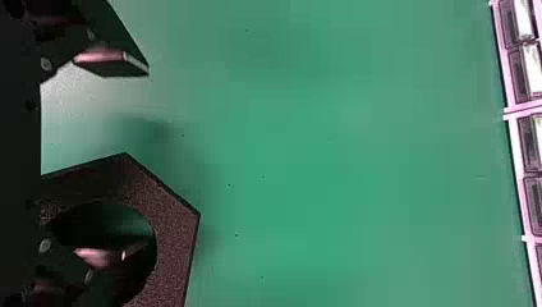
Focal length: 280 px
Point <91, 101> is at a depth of 7 in.
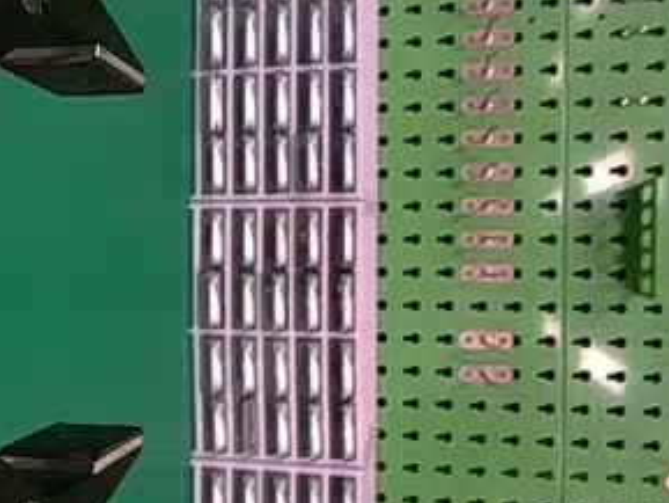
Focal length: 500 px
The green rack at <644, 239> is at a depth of 26 in.
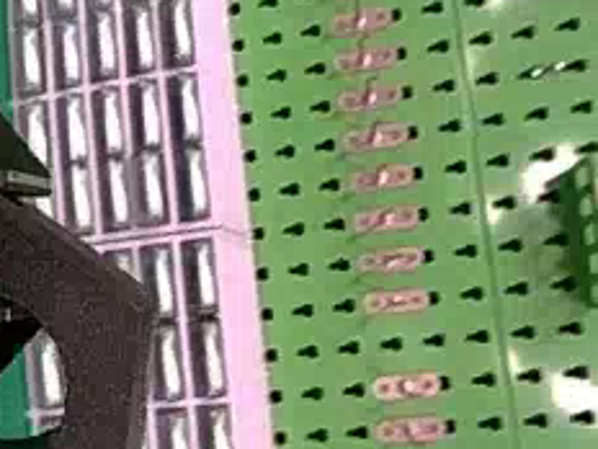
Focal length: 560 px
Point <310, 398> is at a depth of 26 in.
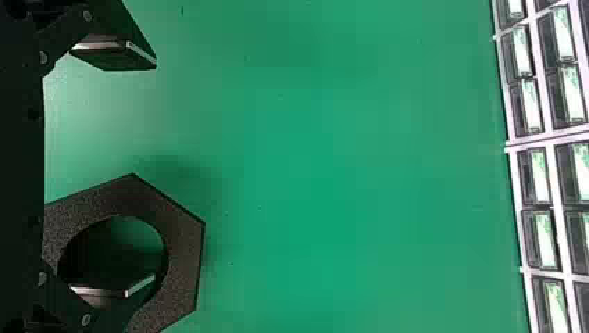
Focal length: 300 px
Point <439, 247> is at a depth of 14 in.
